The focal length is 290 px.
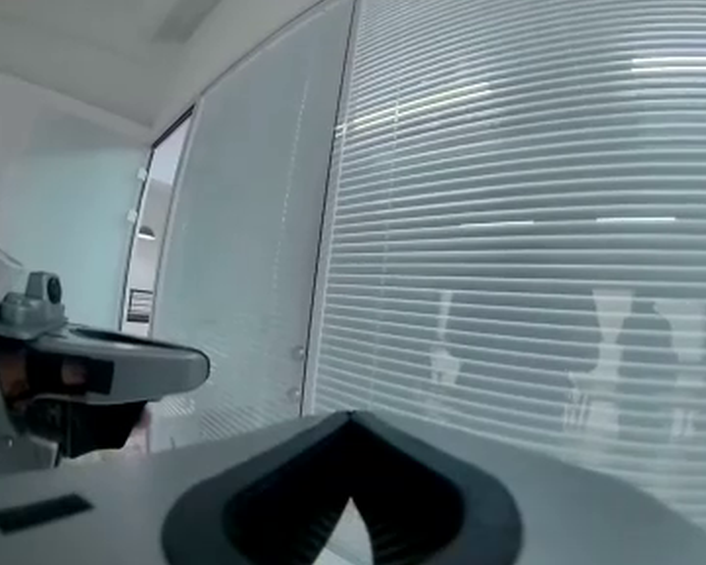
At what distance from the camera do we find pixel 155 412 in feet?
4.126

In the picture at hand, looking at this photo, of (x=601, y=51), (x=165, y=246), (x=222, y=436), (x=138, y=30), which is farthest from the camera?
(x=138, y=30)

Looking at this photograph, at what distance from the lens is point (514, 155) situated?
1.449ft

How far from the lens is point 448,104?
526 millimetres

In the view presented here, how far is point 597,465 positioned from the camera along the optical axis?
318 mm

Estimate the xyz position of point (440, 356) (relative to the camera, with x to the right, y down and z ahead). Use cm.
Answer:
(14.9, 12.8, 48.9)

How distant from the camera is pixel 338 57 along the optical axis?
2.463 feet

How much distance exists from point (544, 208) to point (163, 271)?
1534mm

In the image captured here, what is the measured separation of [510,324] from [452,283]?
120 millimetres

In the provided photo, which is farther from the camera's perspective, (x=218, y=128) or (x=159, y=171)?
(x=159, y=171)

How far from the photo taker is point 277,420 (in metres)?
0.712

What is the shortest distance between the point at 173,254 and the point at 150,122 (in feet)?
4.932

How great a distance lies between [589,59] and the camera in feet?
1.172

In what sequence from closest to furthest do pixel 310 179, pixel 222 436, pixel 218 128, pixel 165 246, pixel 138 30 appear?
1. pixel 310 179
2. pixel 222 436
3. pixel 218 128
4. pixel 165 246
5. pixel 138 30

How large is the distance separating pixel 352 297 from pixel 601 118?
0.570 metres

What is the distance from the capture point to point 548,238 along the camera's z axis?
1.318ft

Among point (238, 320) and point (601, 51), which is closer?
point (601, 51)

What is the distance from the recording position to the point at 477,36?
494 mm

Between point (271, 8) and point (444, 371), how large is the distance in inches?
66.97

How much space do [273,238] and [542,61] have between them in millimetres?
754

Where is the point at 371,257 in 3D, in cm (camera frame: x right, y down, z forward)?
(3.8, -5.0, 59.8)

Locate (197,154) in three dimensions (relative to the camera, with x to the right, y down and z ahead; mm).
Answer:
(-764, -615, 1281)

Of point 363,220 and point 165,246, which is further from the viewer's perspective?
point 165,246
